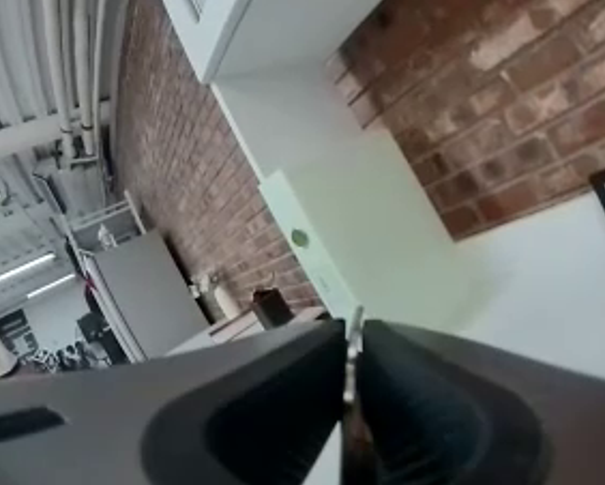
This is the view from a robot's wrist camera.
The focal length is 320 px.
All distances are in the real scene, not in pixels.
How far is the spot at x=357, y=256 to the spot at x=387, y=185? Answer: 13.4 cm
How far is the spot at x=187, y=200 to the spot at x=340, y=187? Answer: 147.3 cm
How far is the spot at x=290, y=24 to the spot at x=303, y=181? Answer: 22.9 cm
